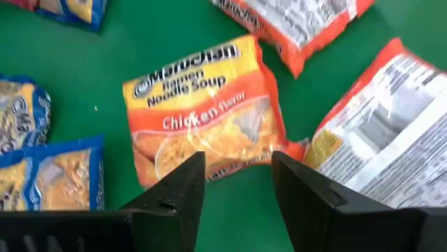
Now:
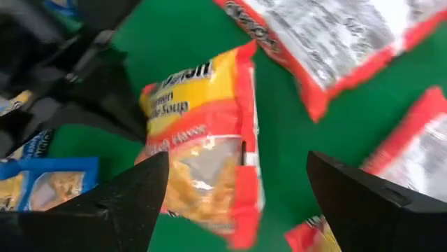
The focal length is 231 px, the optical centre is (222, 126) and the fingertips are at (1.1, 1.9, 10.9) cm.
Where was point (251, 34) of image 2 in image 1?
[235, 16]
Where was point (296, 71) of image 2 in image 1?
[275, 37]
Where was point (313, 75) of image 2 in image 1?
[290, 38]
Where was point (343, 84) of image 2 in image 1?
[314, 44]
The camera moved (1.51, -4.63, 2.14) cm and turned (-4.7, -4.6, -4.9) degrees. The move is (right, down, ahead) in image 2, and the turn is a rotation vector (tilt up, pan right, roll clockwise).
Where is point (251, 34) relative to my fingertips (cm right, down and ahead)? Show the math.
Match in image 1: (235, 16)
Lens distortion: small
With the camera's turn undone = (235, 16) rotated by (4.7, 4.6, 4.9) degrees = (265, -7)
Disparity in y = -7 - 34 = -41 px
Pixels from centre = -7 - 126 = -133 px
Depth = (focal length * move down - pixels from centre * move ahead) / disparity = (231 * (-4.63) - (-133) * 2.14) / (-41) = (-1069.53 - (-284.62)) / (-41) = -784.91 / (-41) = 19.1 cm
Right of the camera = (x - centre x) * depth / focal length = (251 - 222) * 19.1 / 231 = 2.4 cm
Down from the camera = (y - centre y) * depth / focal length = (34 - 126) * 19.1 / 231 = -7.6 cm
Offset = (right, down, depth) - fingertips = (2.4, -7.6, 19.1) - (1.1, 1.9, 10.9) = (1.3, -9.5, 8.2) cm
Between the fingers? no
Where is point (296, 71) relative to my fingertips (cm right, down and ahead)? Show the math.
Match in image 1: (275, 37)
Lens distortion: small
With the camera's turn undone = (275, 37) rotated by (4.7, 4.6, 4.9) degrees = (306, 18)
Disparity in y = 18 - 71 = -53 px
Pixels from centre = 18 - 126 = -108 px
Depth = (focal length * move down - pixels from centre * move ahead) / disparity = (231 * (-4.63) - (-108) * 2.14) / (-53) = (-1069.53 - (-231.12)) / (-53) = -838.41 / (-53) = 15.8 cm
Right of the camera = (x - centre x) * depth / focal length = (296 - 222) * 15.8 / 231 = 5.1 cm
Down from the camera = (y - centre y) * depth / focal length = (71 - 126) * 15.8 / 231 = -3.8 cm
Offset = (right, down, depth) - fingertips = (5.1, -3.8, 15.8) - (1.1, 1.9, 10.9) = (4.0, -5.7, 4.9) cm
Between the fingers? no
